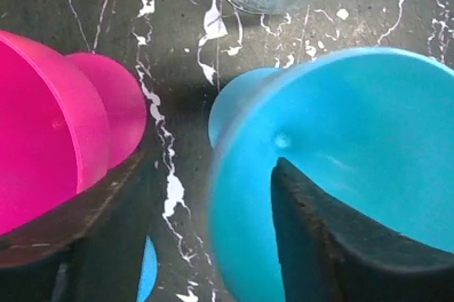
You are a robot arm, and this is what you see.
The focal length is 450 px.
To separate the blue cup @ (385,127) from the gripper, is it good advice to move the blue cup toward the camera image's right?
yes
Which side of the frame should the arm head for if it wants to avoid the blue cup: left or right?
left
